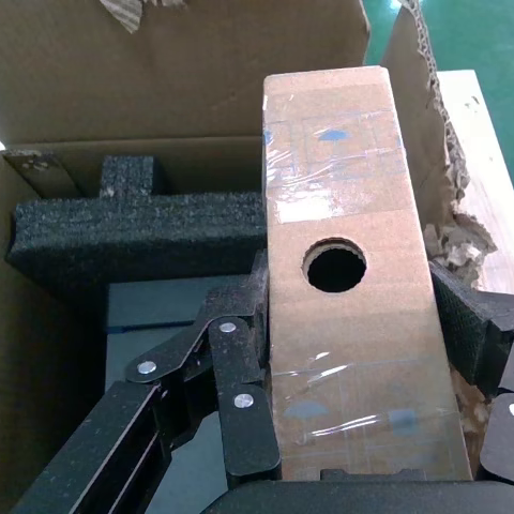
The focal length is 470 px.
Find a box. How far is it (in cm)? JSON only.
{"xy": [364, 407], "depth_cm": 12.6}
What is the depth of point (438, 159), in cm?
24.3
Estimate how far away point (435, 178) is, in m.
0.246
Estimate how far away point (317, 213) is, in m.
0.150
